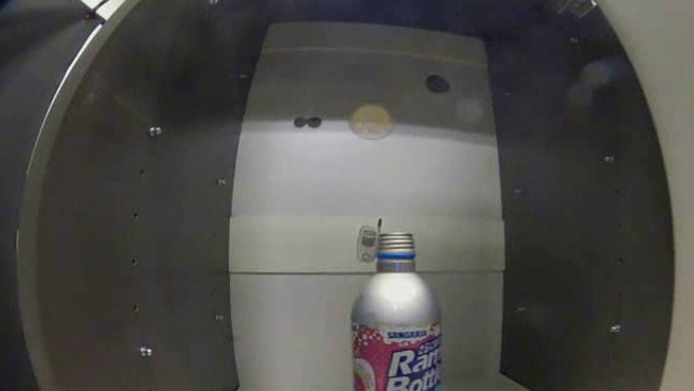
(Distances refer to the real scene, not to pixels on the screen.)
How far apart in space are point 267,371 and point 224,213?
0.685 ft

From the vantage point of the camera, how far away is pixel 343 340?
34.5 centimetres

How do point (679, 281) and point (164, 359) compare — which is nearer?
point (679, 281)

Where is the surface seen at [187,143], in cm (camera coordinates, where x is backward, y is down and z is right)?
(-25.4, -5.3, -13.1)

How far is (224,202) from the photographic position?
0.352 m

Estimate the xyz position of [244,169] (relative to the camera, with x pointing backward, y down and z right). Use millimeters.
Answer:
(-392, -39, -122)

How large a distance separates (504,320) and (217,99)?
430 millimetres

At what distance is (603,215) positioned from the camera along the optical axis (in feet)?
0.710

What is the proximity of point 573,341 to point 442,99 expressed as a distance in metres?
0.376

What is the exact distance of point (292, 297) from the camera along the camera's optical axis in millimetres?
355

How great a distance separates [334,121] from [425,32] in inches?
9.53

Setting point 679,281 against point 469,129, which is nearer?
point 679,281

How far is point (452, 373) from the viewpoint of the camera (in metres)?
0.342

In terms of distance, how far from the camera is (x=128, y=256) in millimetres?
168

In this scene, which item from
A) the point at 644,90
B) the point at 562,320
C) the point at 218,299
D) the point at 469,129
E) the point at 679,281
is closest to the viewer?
the point at 679,281

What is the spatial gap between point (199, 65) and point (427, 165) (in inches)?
11.28

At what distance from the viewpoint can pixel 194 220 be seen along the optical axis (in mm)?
274

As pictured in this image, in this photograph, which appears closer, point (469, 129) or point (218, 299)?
point (218, 299)

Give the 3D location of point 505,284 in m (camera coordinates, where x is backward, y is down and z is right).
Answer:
(-0.361, 0.117, 0.191)

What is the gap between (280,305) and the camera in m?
0.353

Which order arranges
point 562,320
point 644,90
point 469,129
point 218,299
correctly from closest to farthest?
point 644,90, point 562,320, point 218,299, point 469,129

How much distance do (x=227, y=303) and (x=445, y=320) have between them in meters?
0.252

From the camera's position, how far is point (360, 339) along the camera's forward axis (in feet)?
0.600
